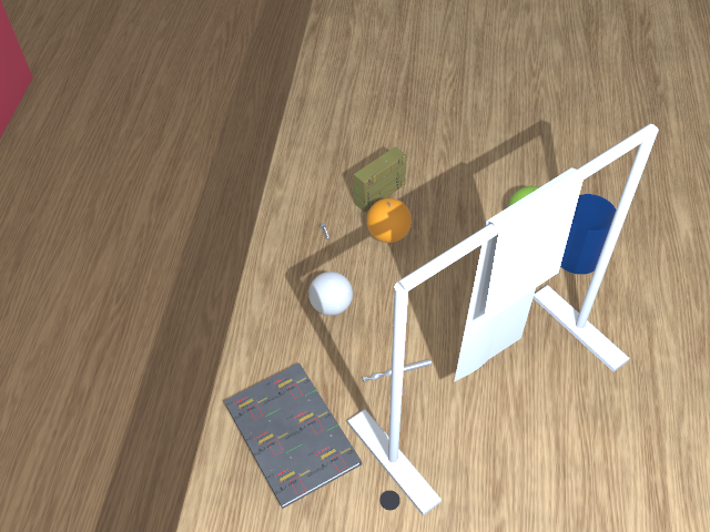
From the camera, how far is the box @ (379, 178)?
1.32 meters
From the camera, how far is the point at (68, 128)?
2.41 meters
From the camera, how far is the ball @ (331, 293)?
1.18 meters
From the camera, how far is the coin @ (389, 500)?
1.06 meters
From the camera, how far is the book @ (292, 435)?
1.10 meters
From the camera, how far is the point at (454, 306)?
1.24 meters
